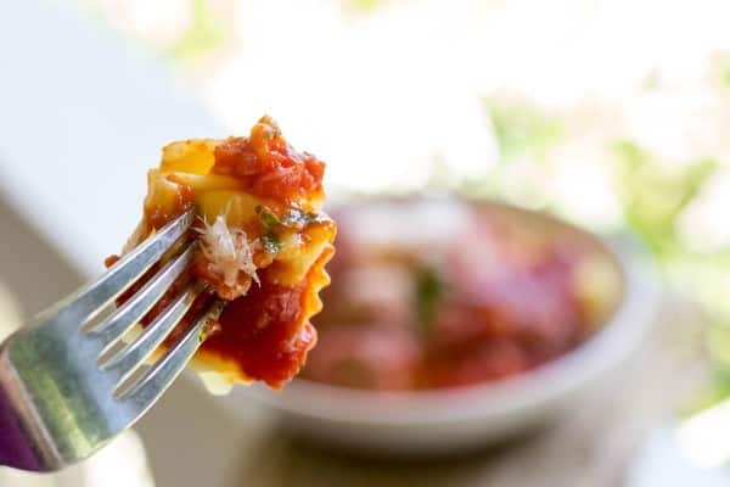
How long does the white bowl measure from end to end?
0.170 metres
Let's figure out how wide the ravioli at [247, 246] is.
0.052 metres
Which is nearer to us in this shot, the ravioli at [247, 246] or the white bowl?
The ravioli
